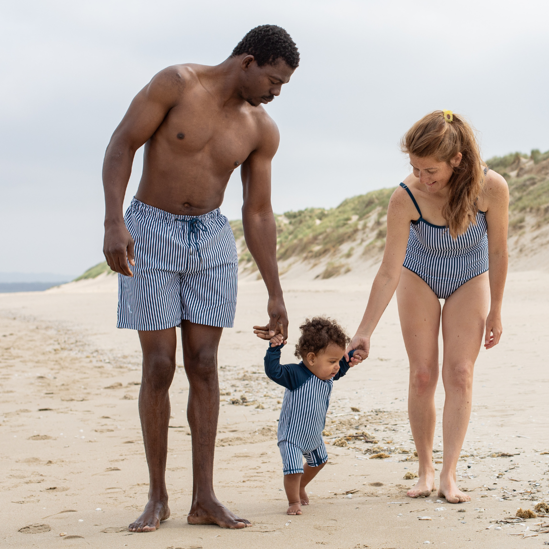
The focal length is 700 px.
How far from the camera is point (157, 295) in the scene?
3.25 meters

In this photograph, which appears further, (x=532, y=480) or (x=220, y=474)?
(x=220, y=474)

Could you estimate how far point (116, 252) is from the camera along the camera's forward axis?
3038 mm

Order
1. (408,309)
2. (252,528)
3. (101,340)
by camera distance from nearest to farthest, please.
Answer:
(252,528)
(408,309)
(101,340)

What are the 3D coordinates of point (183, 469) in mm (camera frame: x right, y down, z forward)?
(-539, 1158, 4231)

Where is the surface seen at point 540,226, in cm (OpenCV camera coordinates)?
(727, -131, 1908)

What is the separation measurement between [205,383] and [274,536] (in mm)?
774

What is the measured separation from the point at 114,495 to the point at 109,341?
841 cm

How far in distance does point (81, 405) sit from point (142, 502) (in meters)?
2.96

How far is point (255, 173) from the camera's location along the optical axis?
3.61 meters

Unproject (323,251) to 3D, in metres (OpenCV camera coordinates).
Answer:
(1.91, -0.90, 27.26)

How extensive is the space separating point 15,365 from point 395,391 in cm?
522

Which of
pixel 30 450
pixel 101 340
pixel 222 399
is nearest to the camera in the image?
pixel 30 450

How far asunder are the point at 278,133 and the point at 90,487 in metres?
2.14

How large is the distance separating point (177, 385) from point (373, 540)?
4771 mm

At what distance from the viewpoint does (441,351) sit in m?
8.26

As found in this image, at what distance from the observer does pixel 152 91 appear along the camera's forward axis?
3.21 meters

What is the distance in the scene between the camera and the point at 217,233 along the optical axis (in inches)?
135

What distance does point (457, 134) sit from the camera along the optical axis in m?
3.32

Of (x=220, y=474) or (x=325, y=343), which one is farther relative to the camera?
(x=220, y=474)

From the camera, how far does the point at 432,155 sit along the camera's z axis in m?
3.30

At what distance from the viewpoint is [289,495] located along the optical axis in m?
3.26

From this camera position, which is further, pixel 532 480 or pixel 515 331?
pixel 515 331
